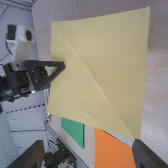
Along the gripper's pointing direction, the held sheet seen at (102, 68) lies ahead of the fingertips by 0.10 m.
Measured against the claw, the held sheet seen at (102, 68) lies right.
